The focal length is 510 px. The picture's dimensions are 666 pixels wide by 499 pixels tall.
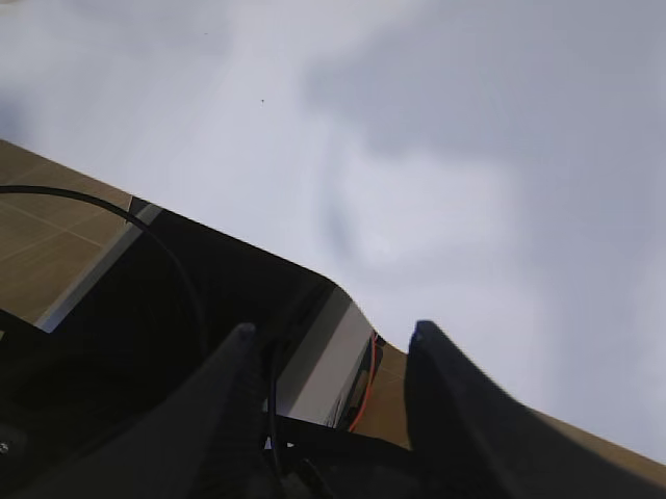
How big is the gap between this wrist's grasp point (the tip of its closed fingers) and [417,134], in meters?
0.180

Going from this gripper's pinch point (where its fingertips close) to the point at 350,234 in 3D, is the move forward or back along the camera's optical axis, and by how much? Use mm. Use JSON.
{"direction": "forward", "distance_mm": 176}

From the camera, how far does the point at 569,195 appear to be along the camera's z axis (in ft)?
0.889

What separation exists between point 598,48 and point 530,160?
6.2 cm

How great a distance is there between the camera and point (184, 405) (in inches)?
3.26

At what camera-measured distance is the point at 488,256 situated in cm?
28.5

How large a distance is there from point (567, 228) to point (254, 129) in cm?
18.1

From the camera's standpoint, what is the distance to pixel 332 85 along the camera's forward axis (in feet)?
0.919

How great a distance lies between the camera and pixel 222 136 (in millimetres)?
297

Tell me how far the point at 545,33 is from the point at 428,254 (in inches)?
5.04

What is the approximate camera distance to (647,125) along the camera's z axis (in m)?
0.258

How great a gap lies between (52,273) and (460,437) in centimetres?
162.7

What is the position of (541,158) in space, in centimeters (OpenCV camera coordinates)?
(10.8, -3.7, 27.0)

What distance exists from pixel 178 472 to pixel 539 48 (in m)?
0.260

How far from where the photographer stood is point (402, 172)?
0.931 ft

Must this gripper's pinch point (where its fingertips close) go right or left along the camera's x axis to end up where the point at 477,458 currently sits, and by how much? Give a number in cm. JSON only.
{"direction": "right", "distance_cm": 2.1}

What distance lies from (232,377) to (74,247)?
60.45 inches

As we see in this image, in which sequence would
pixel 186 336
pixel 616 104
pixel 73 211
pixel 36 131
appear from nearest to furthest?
pixel 616 104
pixel 36 131
pixel 186 336
pixel 73 211

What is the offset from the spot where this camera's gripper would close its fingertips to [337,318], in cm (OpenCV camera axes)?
(0.4, 8.8, 52.5)

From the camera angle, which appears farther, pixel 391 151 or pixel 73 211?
pixel 73 211

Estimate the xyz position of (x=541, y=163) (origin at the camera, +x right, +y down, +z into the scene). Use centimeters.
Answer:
(10.9, -3.4, 27.0)

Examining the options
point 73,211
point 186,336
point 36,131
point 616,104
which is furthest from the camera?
point 73,211

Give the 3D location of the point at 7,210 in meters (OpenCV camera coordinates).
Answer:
(-0.929, -0.052, 1.462)

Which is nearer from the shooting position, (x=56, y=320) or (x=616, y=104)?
(x=616, y=104)

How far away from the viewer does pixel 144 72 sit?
29.7cm

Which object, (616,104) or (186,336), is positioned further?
(186,336)

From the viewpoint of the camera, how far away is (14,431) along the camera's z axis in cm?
38.6
